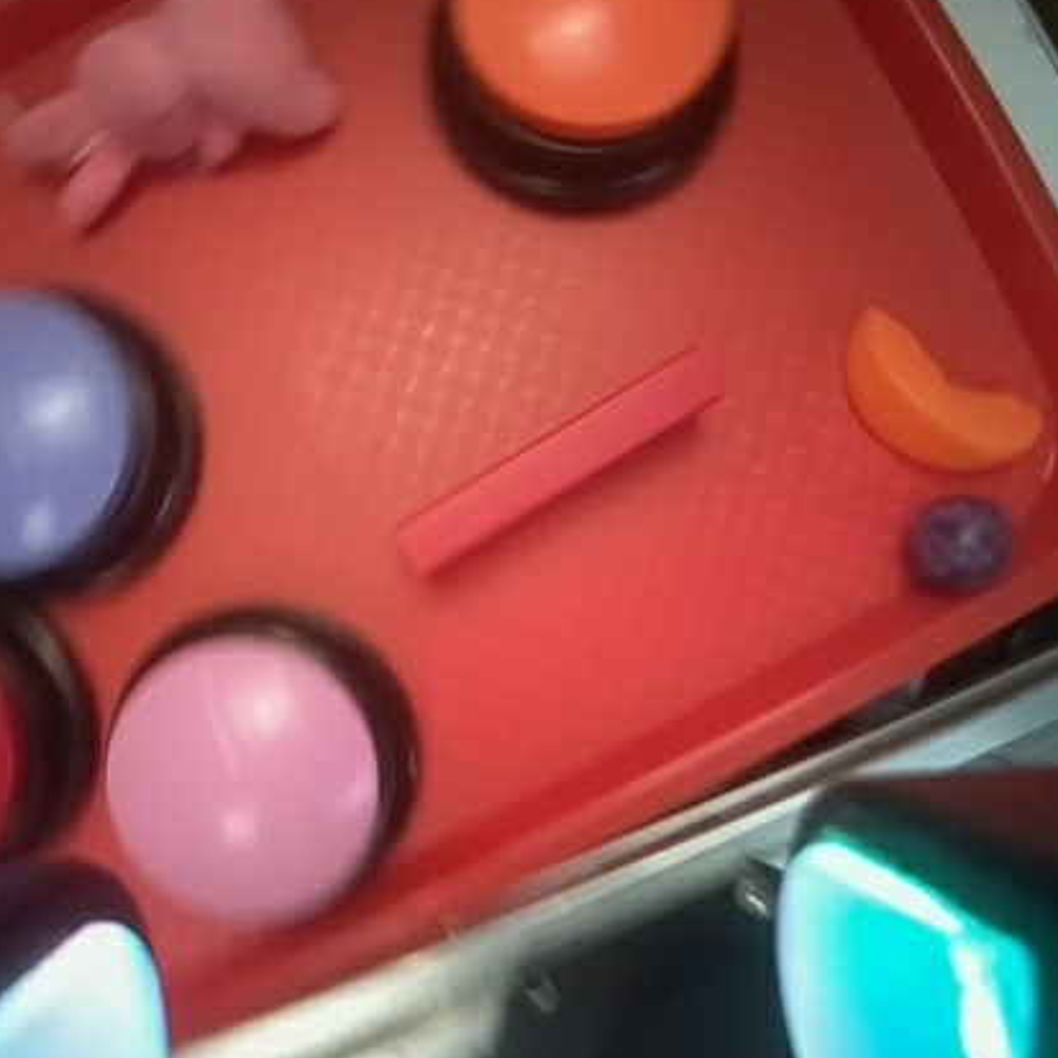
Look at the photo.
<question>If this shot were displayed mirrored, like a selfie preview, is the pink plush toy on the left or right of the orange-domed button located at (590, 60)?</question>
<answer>Right</answer>
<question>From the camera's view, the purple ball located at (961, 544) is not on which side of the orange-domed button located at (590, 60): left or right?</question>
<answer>Left</answer>
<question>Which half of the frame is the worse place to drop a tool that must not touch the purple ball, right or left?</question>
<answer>Right</answer>
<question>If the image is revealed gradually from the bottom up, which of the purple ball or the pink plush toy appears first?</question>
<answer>The purple ball</answer>
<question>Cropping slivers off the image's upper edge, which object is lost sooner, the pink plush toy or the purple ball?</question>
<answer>The pink plush toy</answer>
